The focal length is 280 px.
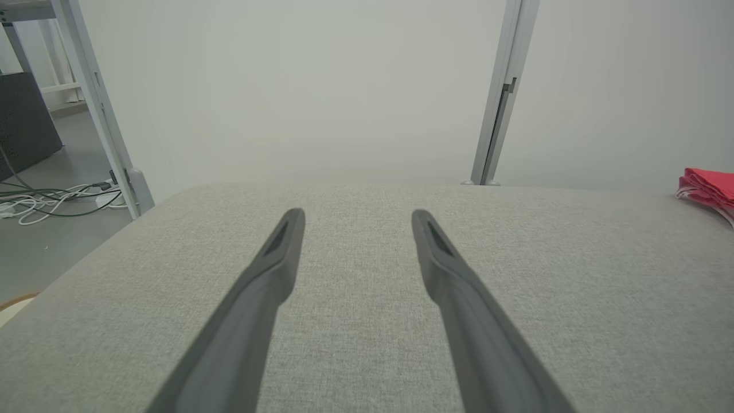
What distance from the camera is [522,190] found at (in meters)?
0.443

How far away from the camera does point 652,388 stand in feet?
0.585

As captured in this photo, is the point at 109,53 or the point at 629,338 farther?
the point at 109,53

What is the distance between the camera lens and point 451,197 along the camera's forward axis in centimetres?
41.5

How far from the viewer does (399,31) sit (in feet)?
2.017

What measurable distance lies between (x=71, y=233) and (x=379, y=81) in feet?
3.971

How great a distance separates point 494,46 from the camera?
0.614m

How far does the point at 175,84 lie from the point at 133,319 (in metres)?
0.683

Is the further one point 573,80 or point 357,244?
point 573,80

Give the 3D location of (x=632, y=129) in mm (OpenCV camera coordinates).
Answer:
(664, -171, 678)

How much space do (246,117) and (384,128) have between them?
362 millimetres

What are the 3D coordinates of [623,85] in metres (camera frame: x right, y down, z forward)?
(0.599, -0.261, 0.632)

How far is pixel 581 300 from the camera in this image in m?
0.240

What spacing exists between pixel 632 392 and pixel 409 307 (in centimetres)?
15.9

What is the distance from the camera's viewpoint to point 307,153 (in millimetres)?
774

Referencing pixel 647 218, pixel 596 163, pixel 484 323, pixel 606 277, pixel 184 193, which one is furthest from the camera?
pixel 596 163

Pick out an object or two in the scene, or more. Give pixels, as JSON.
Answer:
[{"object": "grey floor", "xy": [45, 252]}, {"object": "dark cabinet", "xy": [23, 126]}]

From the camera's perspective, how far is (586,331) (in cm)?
21.4
